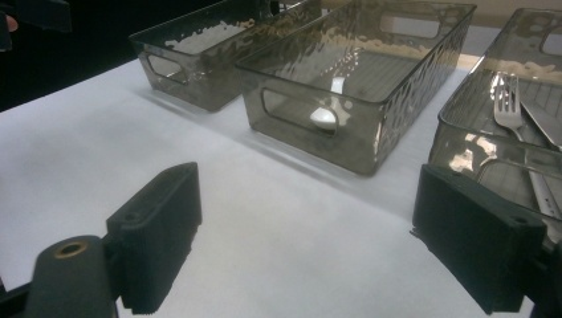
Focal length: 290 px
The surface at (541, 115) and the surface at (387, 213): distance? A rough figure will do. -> Approximately 20 centimetres.
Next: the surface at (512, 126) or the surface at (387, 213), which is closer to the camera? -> Going with the surface at (387, 213).
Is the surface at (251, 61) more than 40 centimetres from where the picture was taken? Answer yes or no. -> No
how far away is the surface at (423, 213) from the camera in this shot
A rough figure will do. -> 9 centimetres.
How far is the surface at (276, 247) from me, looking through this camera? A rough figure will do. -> That's 21 centimetres.
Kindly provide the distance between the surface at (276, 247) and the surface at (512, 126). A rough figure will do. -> Just about 26 centimetres.
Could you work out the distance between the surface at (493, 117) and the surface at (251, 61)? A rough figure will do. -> Around 26 centimetres, point to point.
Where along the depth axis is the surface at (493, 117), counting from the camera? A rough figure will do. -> 29 centimetres.
